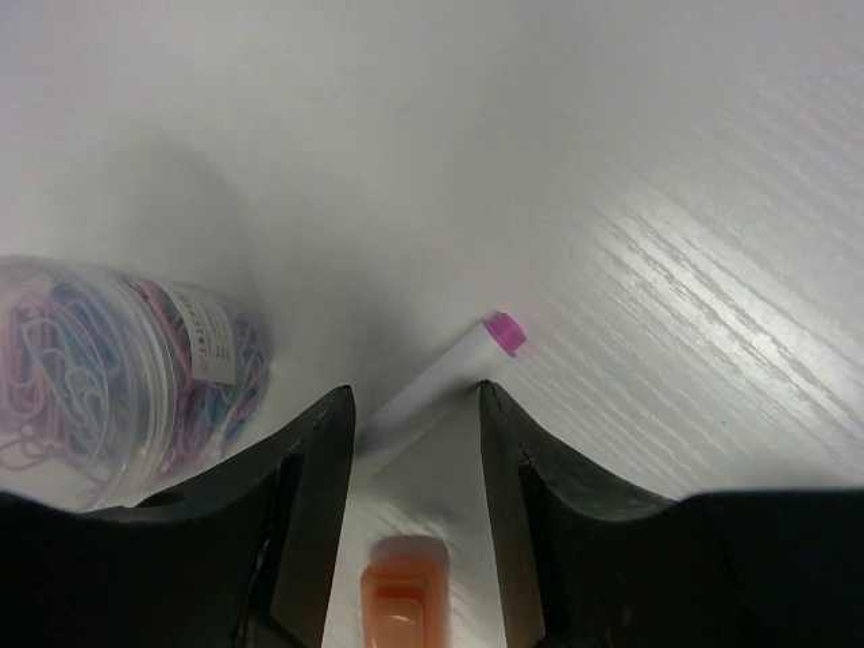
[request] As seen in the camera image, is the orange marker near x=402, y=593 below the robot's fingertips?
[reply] Yep.
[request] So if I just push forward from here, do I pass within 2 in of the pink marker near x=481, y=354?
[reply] Yep.
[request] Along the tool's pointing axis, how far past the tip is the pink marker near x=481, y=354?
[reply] Around 0.7 cm.
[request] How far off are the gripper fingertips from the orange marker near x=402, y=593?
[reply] Around 5.3 cm.
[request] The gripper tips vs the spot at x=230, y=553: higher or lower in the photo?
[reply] Higher.
